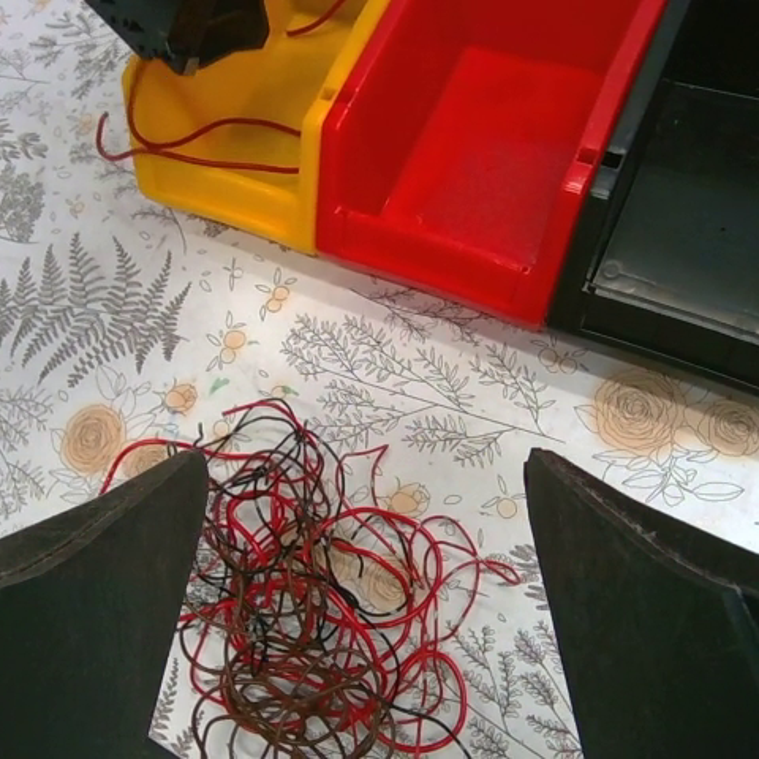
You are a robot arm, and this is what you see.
1. Estimate the straight-line distance from the gripper tips to the black plastic bin at (723, 256).
Estimated at 24.4 centimeters.
2. sideways move needed to align with the red plastic bin at (467, 133)?
That's 5.5 centimeters to the right.
3. Test item: indicate whether the yellow bin at (286, 83) is located left or right of the gripper.
That's left.
